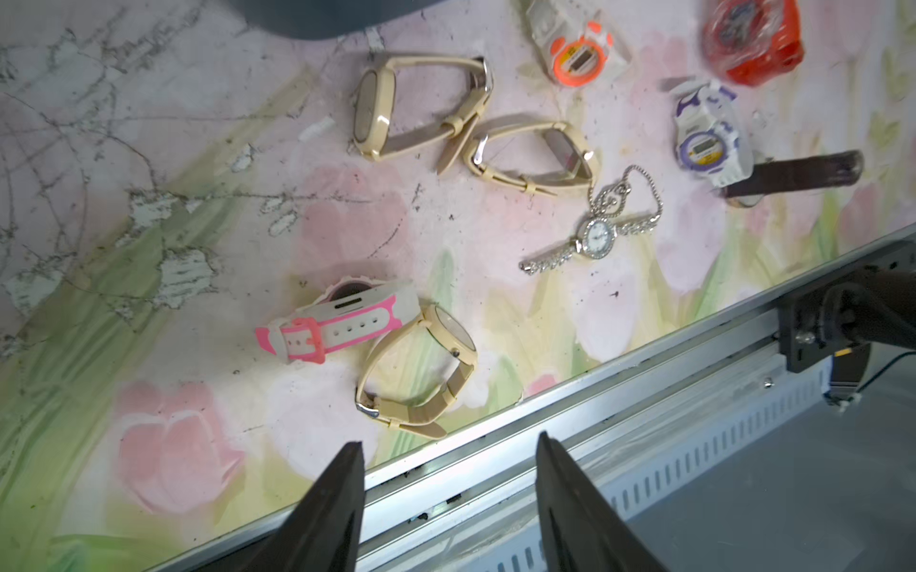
lateral correction for the beige-strapped watch at [411, 418]: left
end effector to the beige-strapped watch at [411, 418] axial: 65mm
